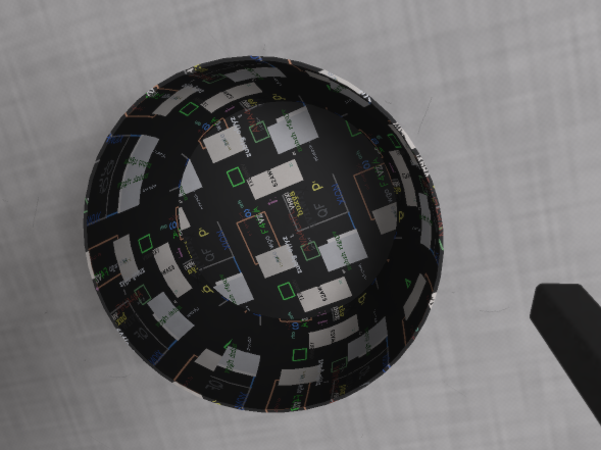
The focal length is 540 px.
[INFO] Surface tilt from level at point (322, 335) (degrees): 69
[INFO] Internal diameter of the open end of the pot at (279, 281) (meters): 0.129
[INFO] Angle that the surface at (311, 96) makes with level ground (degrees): 65
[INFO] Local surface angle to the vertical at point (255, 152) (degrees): 90
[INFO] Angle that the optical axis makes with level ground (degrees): 75
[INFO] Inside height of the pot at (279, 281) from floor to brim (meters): 0.061
